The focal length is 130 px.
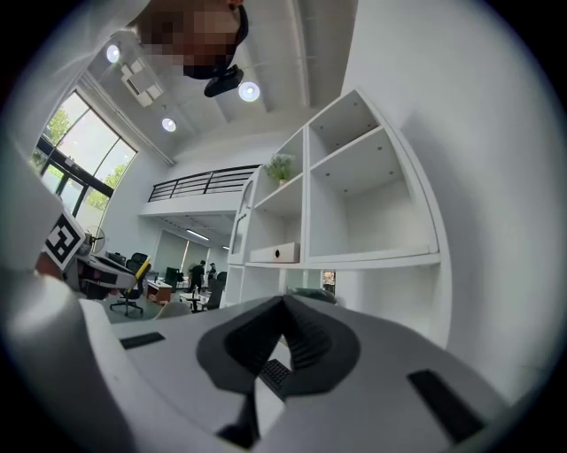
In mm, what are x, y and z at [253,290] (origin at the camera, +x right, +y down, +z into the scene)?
(-155, 328, 634)

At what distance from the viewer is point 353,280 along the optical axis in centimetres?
106.0

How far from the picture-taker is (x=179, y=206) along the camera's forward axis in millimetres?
2965

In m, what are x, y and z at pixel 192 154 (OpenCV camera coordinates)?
(-3.270, -2.592, 3.878)

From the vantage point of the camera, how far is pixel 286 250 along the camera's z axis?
15.66 inches

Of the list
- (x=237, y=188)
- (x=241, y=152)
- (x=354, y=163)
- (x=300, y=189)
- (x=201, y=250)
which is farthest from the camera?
(x=201, y=250)

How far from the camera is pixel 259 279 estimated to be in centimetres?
66.6

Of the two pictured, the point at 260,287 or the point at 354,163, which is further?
the point at 260,287

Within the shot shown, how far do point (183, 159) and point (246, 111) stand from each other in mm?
2850

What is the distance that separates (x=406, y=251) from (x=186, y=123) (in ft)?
21.707

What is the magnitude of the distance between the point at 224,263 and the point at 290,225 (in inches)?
254.19

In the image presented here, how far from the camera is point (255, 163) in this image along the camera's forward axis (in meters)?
3.195

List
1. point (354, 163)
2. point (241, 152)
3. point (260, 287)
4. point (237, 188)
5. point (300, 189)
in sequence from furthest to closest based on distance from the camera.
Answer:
1. point (241, 152)
2. point (237, 188)
3. point (260, 287)
4. point (300, 189)
5. point (354, 163)

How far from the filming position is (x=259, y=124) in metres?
3.709

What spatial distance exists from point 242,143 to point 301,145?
3.813 m

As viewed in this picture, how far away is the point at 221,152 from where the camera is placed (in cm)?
358.8

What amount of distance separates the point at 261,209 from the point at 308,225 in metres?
0.431

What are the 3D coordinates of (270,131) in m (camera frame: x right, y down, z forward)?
(-0.405, -2.879, 3.510)

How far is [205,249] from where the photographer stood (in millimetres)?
5792

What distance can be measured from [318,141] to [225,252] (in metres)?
6.829

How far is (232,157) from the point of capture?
11.227ft

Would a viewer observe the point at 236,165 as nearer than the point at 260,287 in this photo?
No
